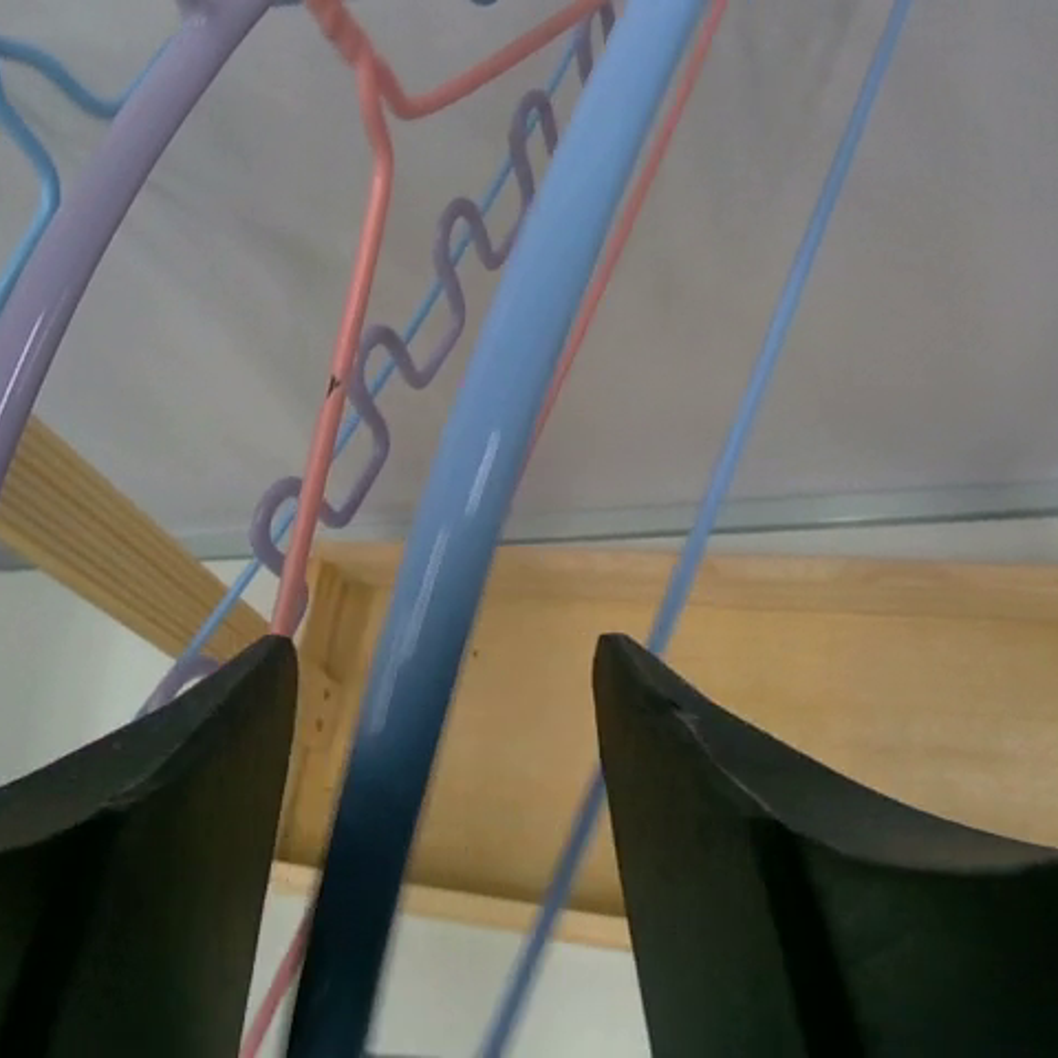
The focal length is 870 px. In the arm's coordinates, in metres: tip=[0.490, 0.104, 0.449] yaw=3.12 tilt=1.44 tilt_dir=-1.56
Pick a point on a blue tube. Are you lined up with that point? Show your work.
Blue tube: pixel (477, 468)
Spot straight below the gripper: (637, 948)
Gap right in the image ≈ 0.020 m, after correcting for the viewing angle (in raw pixels, the point is left of the landing spot)
Gap up in the image ≈ -0.008 m, after correcting for the viewing angle (in raw pixels, the point is above the landing spot)
Image right, in the arm's axes = (cos(yaw), sin(yaw)) = (cos(3.12), sin(3.12)) = (-1.000, 0.022)
Image up, in the arm's axes = (-sin(yaw), cos(yaw)) = (-0.022, -1.000)
Move = gap right × image right + gap up × image up = 0.020 × (-1.000, 0.022) + (-0.008) × (-0.022, -1.000) = (-0.020, 0.008) m
New position = tip + move = (0.490, 0.104) + (-0.020, 0.008) = (0.470, 0.112) m
Length of the move = √((-0.020)² + 0.008²) = 0.022 m
Lined up (within 0.02 m)? 0.022 ≥ 0.02, so no
